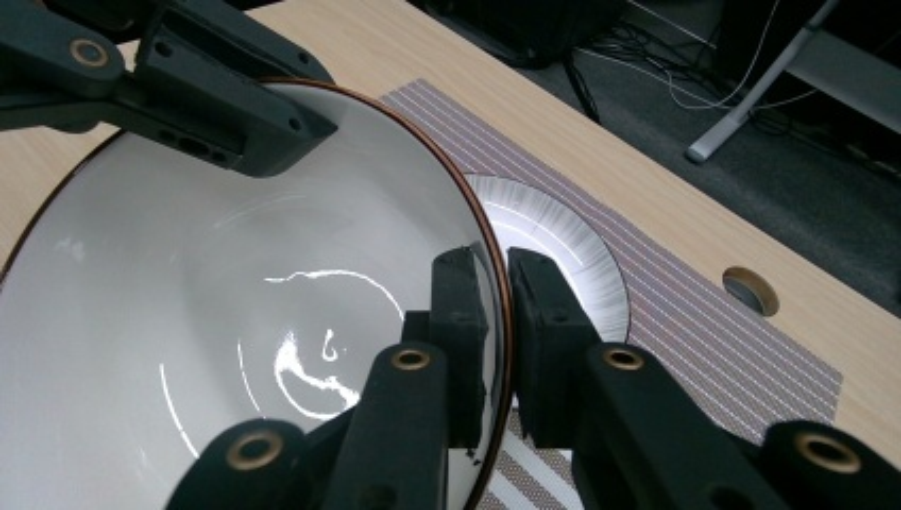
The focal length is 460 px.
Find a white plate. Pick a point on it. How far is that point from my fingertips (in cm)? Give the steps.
Where the fingertips would meet: at (486, 281), depth: about 11.2 cm
White plate: at (536, 226), depth: about 35.9 cm
Forward = object depth - fingertip depth = 35.9 - 11.2 = 24.7 cm
Right of the fingertips: about 5.9 cm
Down from the fingertips: about -2.8 cm
Straight-line distance = sqrt(forward^2 + right^2 + down^2) = sqrt(24.7^2 + 5.9^2 + (-2.8)^2) = 25.5 cm
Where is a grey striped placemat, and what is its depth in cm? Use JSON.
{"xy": [755, 379], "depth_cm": 33.3}
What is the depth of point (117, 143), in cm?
9.6
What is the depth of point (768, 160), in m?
1.733
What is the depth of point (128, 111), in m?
0.084
